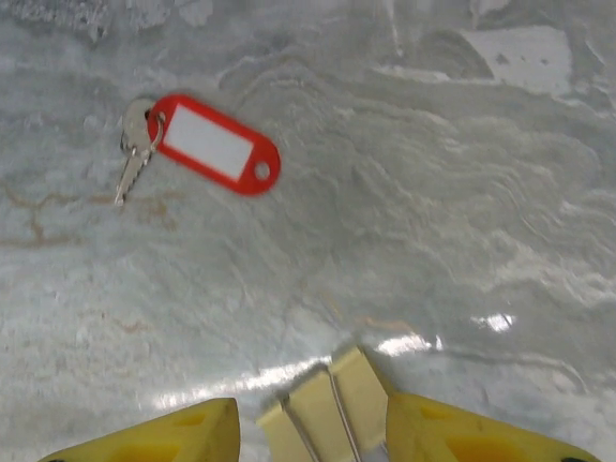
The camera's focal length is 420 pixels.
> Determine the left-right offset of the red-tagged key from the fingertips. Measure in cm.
left by 3.7 centimeters
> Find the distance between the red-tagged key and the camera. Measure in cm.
about 14.6 centimeters
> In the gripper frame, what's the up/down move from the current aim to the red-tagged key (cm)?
up by 4.7 centimeters
